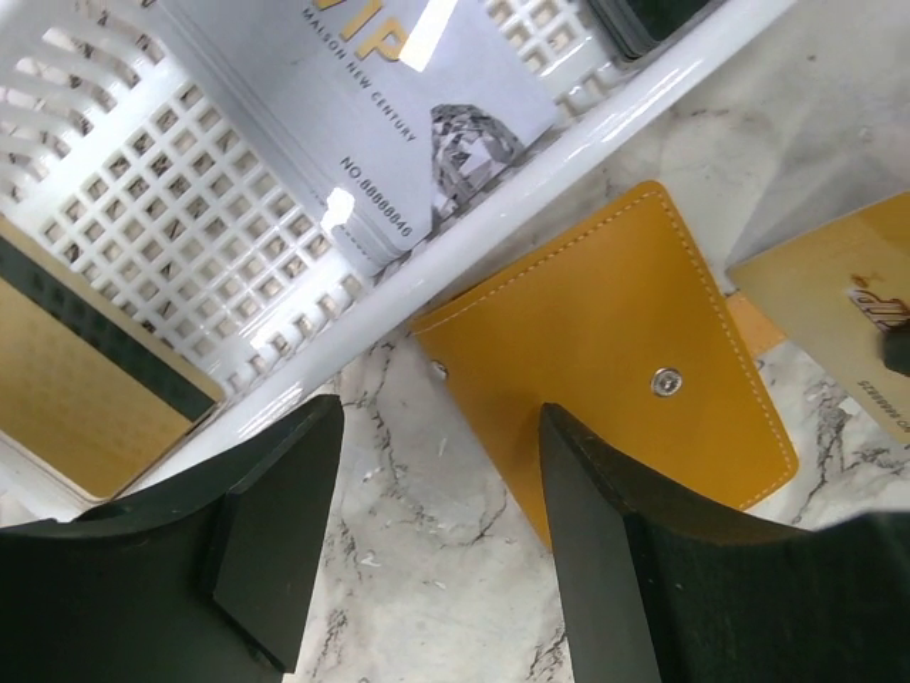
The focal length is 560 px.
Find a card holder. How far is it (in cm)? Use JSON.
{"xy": [612, 326], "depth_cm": 15.4}
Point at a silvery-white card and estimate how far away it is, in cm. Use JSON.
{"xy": [384, 107], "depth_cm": 15.4}
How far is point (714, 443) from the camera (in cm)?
16.3
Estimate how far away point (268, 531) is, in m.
0.095
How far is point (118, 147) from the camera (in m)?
0.155
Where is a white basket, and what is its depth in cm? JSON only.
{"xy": [131, 178], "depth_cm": 15.8}
